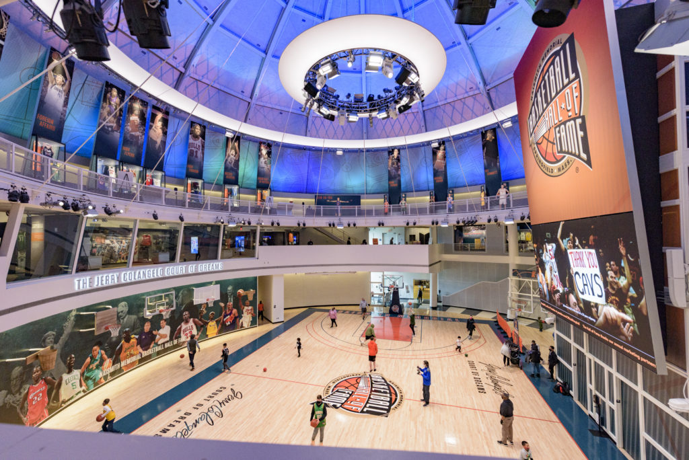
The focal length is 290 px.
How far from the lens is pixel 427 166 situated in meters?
29.3

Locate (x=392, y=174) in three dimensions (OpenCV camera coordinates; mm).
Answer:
(4376, -5049, 26766)

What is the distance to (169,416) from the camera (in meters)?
10.1

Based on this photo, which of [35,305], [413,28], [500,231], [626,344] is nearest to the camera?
[626,344]

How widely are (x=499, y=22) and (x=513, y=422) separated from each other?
21.7m

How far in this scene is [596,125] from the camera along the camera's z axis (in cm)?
639

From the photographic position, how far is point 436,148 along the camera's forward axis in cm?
2530

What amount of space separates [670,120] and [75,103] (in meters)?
23.4

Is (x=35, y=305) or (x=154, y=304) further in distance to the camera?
(x=154, y=304)

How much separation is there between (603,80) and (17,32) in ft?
68.4

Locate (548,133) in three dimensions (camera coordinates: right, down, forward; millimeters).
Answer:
(6023, -2848, 8680)

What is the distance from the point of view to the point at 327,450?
1159 millimetres

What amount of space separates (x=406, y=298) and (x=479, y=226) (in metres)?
9.00

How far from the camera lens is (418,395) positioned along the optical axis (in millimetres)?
11352

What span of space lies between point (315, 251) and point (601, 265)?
18043 millimetres

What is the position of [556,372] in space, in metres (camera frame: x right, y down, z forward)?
(9.25, 6.23, 12.83)

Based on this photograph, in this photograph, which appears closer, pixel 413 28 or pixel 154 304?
pixel 413 28

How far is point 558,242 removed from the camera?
363 inches

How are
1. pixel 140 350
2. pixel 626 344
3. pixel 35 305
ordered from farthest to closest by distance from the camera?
pixel 140 350, pixel 35 305, pixel 626 344

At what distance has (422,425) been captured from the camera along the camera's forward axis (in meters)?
9.52

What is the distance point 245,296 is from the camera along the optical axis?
2008cm

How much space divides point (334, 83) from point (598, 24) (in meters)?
22.2

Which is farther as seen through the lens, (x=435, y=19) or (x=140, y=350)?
(x=435, y=19)
